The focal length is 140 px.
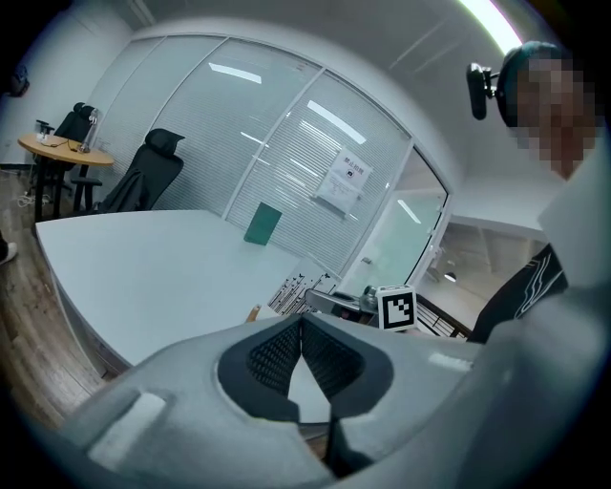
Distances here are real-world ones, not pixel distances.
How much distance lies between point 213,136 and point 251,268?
1120mm

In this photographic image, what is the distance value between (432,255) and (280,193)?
76.40 inches

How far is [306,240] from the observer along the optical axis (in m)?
1.168

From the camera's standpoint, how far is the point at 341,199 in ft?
3.742

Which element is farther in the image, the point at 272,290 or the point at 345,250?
the point at 345,250

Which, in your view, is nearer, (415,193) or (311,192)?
(311,192)

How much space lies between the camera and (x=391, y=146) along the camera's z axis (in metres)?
1.119

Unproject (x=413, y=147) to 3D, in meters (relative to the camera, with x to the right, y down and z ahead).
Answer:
(1.204, -1.055, 1.189)

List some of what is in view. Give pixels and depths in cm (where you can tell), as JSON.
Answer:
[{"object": "black office chair", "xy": [149, 175]}, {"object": "holder", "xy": [294, 288], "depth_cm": 27.5}]

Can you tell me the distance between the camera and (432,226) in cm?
148.2

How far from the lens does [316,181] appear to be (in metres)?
1.085

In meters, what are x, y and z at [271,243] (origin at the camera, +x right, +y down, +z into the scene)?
(-0.262, 0.001, 1.124)

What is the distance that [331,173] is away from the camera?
108.2cm

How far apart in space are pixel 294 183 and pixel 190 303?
3.318 feet

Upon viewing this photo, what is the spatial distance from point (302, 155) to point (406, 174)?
1.316m

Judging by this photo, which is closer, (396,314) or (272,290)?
(396,314)

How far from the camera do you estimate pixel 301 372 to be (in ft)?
0.822

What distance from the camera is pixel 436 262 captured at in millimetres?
3624
